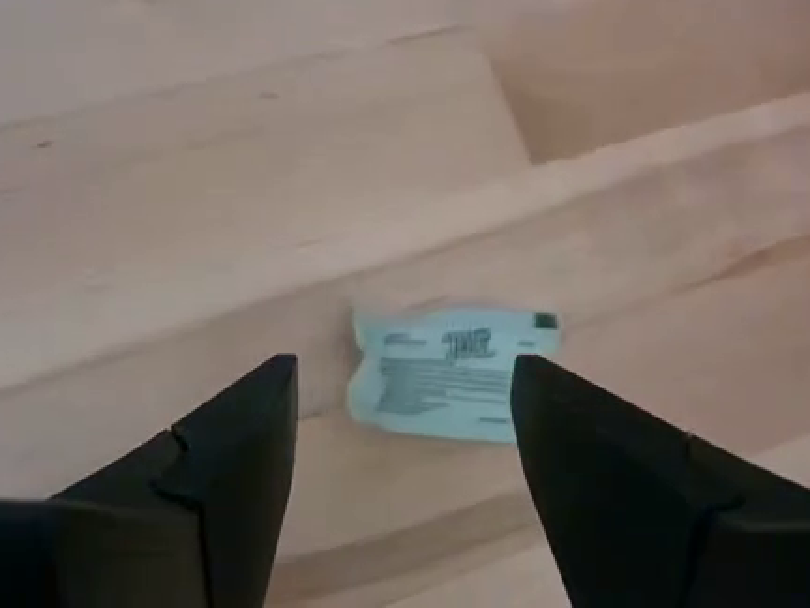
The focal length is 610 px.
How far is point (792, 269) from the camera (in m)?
0.181
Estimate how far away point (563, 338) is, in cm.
16.5
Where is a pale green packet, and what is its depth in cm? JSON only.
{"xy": [428, 389], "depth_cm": 15.5}
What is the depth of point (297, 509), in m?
0.145
